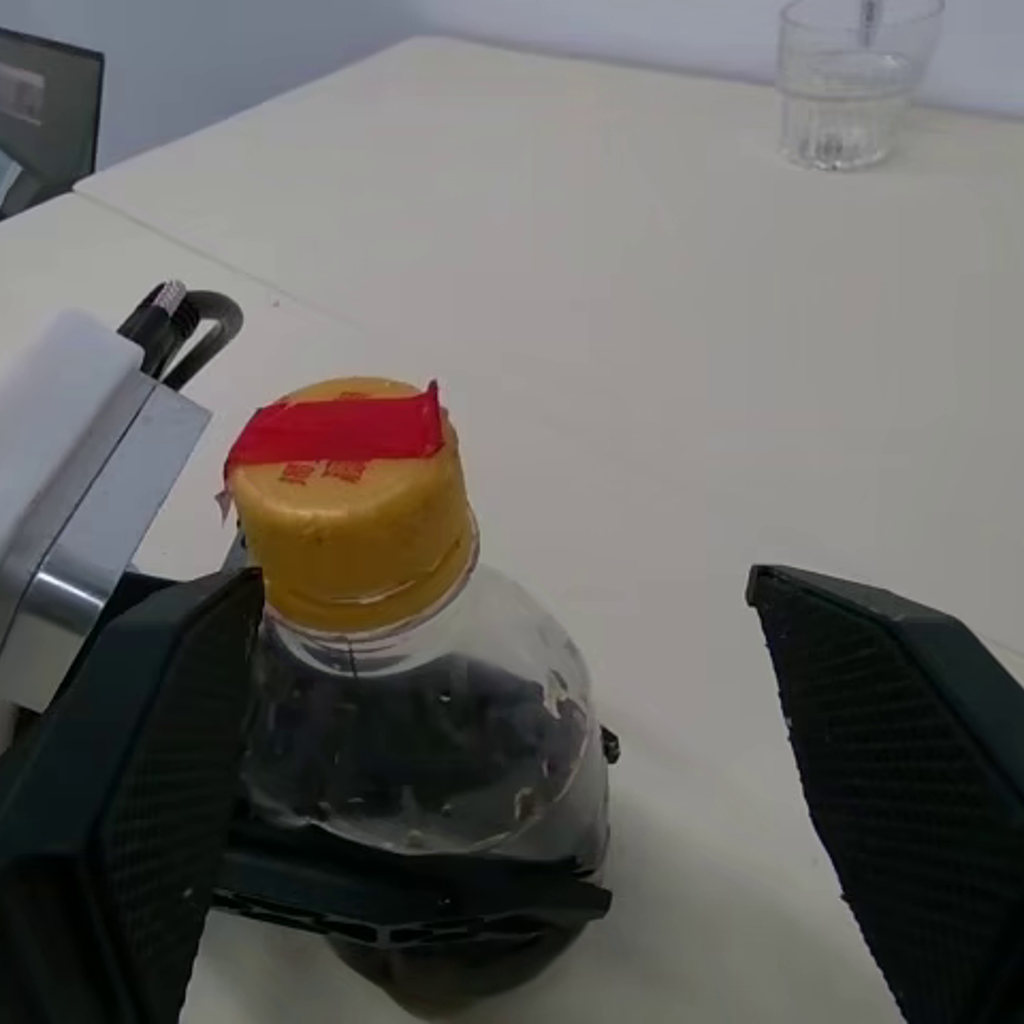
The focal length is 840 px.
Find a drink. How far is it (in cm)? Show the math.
Location: (848, 97)
Endpoints: (787, 109), (904, 112)
Size in the image = √((904 − 787)² + (112 − 109)²) = 117 px
Real size ≈ 6.3 cm
Depth = focal length × real size ÷ size in the image = 840 × 6.3 ÷ 117 = 45.2 cm
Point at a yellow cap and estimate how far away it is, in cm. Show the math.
Location: (359, 545)
Endpoints: (254, 561), (468, 505)
Size in the image = √((468 − 254)² + (561 − 505)²) = 221 px
Real size ≈ 2.8 cm
Depth = focal length × real size ÷ size in the image = 840 × 2.8 ÷ 221 = 10.6 cm
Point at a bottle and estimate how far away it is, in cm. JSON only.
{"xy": [355, 681], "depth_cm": 12.0}
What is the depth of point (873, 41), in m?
0.460
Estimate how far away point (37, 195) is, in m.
0.929
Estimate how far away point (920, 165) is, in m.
0.485
